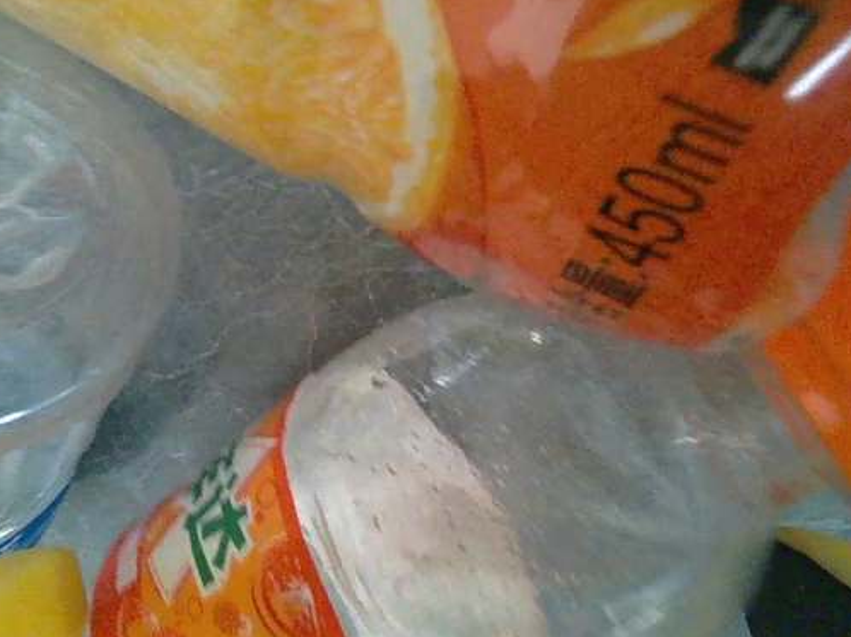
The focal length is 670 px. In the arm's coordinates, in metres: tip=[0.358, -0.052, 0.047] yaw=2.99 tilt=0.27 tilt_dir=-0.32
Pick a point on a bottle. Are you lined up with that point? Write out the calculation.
Bottle: pixel (462, 518)
Where the gripper would land: (410, 562)
Offset right in the image ≈ 0.009 m
Offset up in the image ≈ 0.016 m
Image right, in the arm's axes = (cos(yaw), sin(yaw)) = (cos(2.99), sin(2.99)) = (-0.989, 0.151)
Image up, in the arm's axes = (-sin(yaw), cos(yaw)) = (-0.151, -0.989)
Move = offset right × image right + offset up × image up = 0.009 × (-0.989, 0.151) + 0.016 × (-0.151, -0.989) = (-0.011, -0.014) m
New position = tip + move = (0.358, -0.052) + (-0.011, -0.014) = (0.347, -0.066) m
Length of the move = √((-0.011)² + (-0.014)²) = 0.018 m
Lined up (within 0.02 m)? 0.018 < 0.02, so yes
